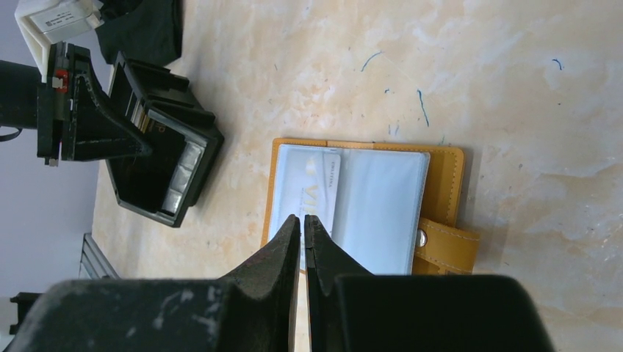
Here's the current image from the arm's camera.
depth of pixel (114, 78)
Report lengths in metres. A rough figure will do. Leave out the unit. -> 0.38
Estimate the true distance between pixel (31, 116) and pixel (562, 179). Report lengths in metres. A rough figure will do. Leave out the unit. -> 0.39
Tell me the distance from the camera to pixel (245, 231). Report lengths in metres. A rough figure will do. Leave out the unit. -> 0.31
Please report the distance between the lens and pixel (562, 179). Report lengths in metres. A rough figure will do. Leave out the unit. -> 0.14
Give me the range from the camera to pixel (377, 82). Report lengths in metres. A rough figure will do. Leave out the unit. -> 0.22
